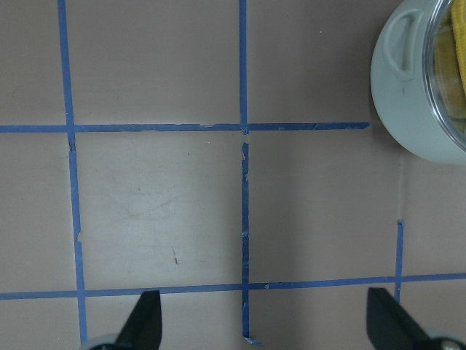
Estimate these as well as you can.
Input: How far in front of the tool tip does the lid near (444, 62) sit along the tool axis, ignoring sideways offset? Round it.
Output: Close to 12 in.
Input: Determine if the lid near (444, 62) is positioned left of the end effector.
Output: No.
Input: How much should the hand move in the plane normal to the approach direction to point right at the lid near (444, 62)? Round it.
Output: It's 10 in to the right and 7 in up.
